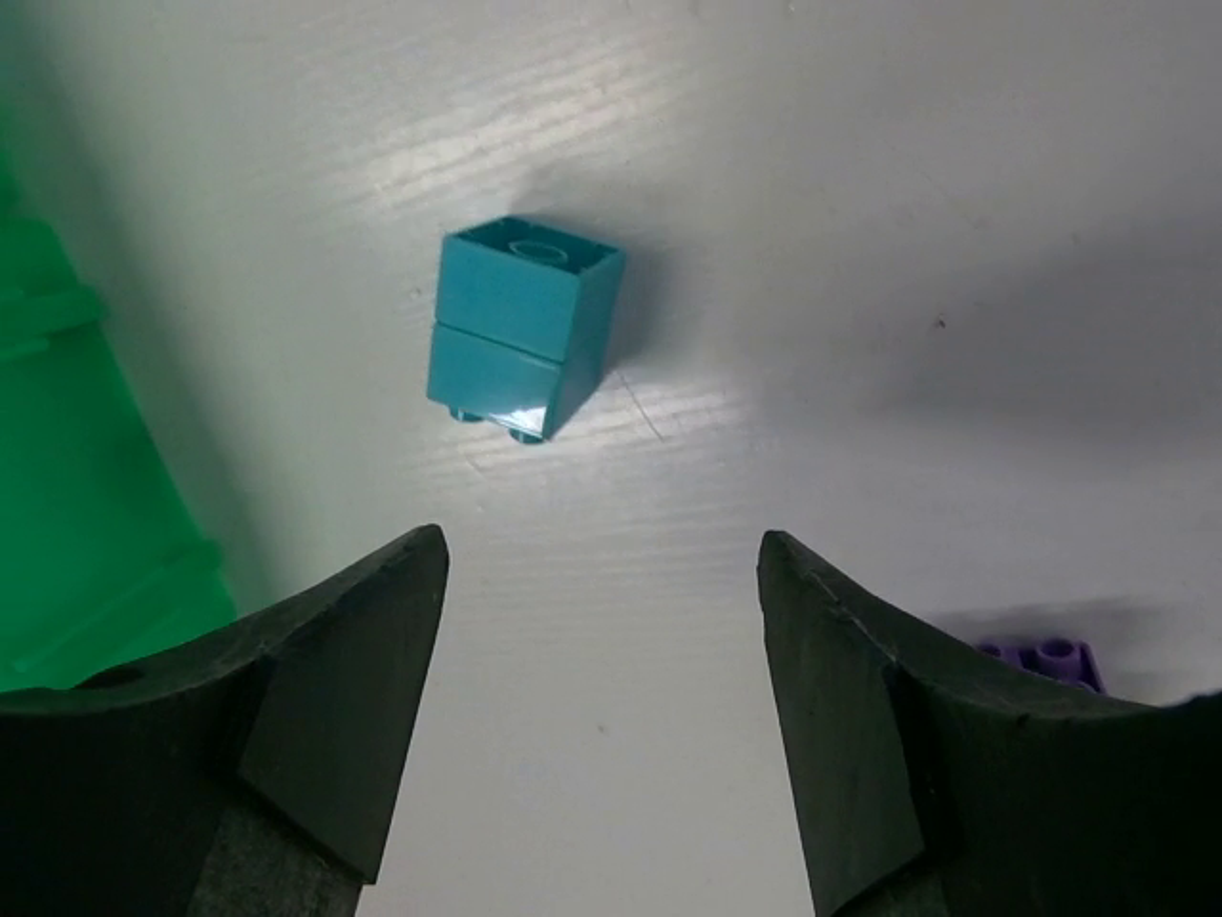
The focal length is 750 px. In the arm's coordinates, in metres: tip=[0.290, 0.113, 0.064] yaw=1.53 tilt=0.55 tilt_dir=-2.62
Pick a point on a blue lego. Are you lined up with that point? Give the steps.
Blue lego: at (527, 287)
Spot straight below the gripper: (670, 449)
Offset right in the picture ≈ -0.022 m
Offset up in the picture ≈ 0.047 m
Picture right, in the arm's axes = (cos(yaw), sin(yaw)) = (cos(1.53), sin(1.53)) = (0.041, 0.999)
Picture up, in the arm's axes = (-sin(yaw), cos(yaw)) = (-0.999, 0.041)
Move = offset right × picture right + offset up × picture up = -0.022 × (0.041, 0.999) + 0.047 × (-0.999, 0.041) = (-0.048, -0.020) m
Target = tip + move = (0.290, 0.113) + (-0.048, -0.020) = (0.242, 0.093) m
Length of the move = √((-0.048)² + (-0.020)²) = 0.052 m
Lined up (within 0.02 m)? 0.052 ≥ 0.02, so no
